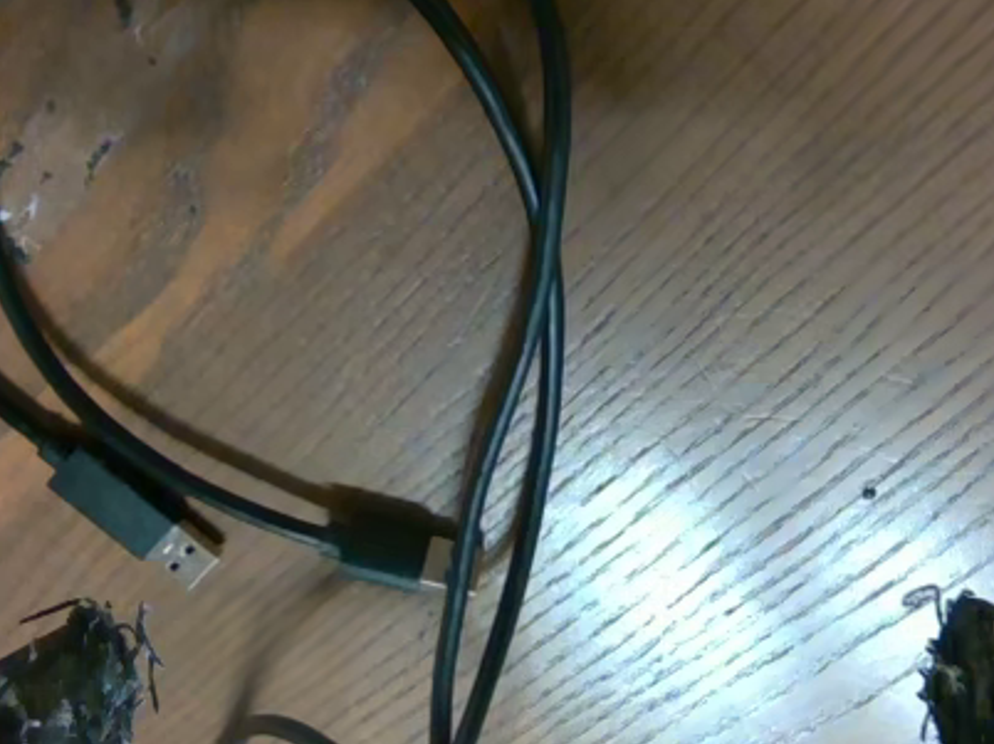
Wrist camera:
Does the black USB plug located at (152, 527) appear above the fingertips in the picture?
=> Yes.
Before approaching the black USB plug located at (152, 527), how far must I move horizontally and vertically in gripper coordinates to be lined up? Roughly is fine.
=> Move the gripper 81 mm to the left and 30 mm down.
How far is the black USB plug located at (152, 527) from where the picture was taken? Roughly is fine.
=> The depth is 177 mm.
